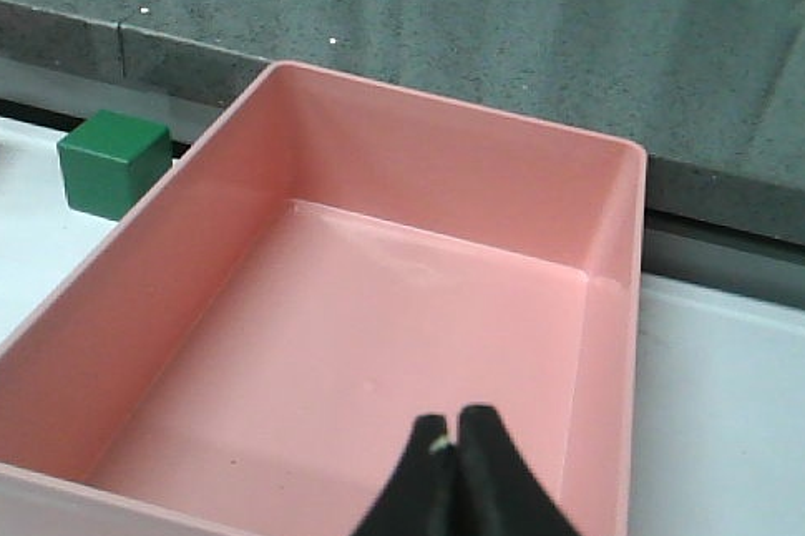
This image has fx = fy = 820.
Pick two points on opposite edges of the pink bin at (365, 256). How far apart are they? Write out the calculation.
True span ≈ 24.8 cm
Edge pixels: (5, 342), (632, 375)
Span in the image = √((632 - 5)² + (375 - 342)²) = 628 px
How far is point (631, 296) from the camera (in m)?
0.391
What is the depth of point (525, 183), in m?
0.517
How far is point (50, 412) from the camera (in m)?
0.336
